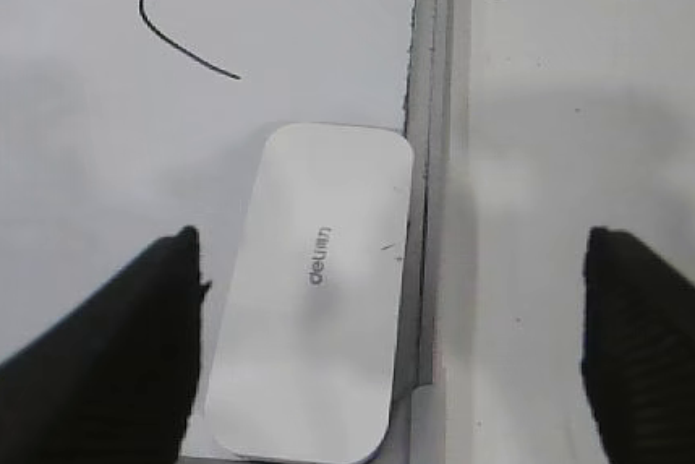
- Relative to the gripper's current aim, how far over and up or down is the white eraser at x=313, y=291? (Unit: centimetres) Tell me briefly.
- I'd say 2.6 cm left and 10.6 cm down.
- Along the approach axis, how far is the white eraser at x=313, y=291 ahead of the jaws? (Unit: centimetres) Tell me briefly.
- 14.1 cm in the pointing direction.
